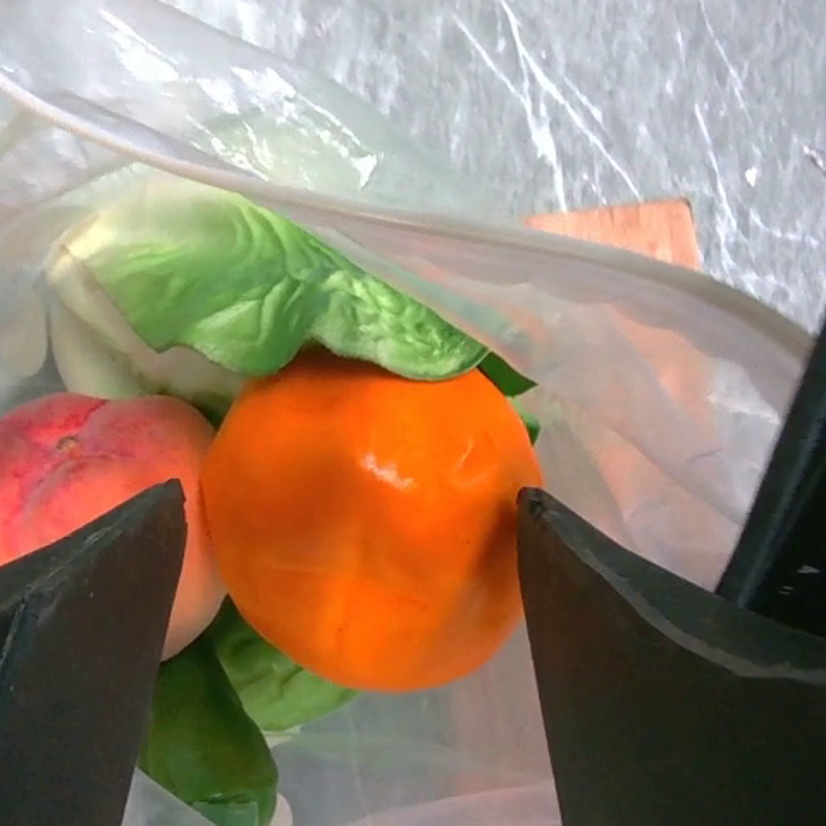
[request] To get the green pepper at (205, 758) to the horizontal middle of the wrist-camera image, which way does it need to be moved sideways?
Options: left | right
[reply] right
[request] From the camera's view, to reach the green pepper, which way must the orange fruit at (367, 465) travel horizontally?
Options: right | left
[reply] left
